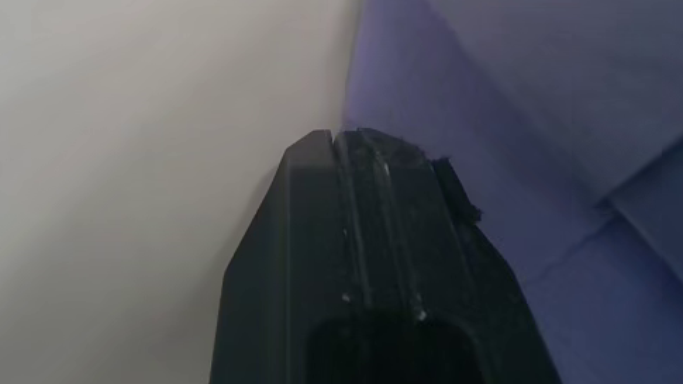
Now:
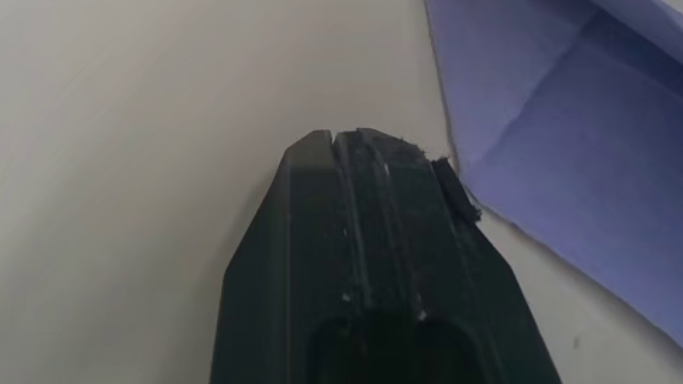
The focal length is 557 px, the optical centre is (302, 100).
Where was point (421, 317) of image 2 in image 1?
on the gripper
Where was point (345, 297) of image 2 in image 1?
on the gripper
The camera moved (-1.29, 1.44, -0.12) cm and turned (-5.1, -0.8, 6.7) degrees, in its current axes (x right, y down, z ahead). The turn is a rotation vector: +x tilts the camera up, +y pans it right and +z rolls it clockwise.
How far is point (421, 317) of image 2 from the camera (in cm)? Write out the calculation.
In image 1: it moves with the camera, so can't triangulate
Depth ≈ 5.6 cm
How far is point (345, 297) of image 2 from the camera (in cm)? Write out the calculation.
In image 1: it moves with the camera, so can't triangulate
Depth ≈ 5.7 cm
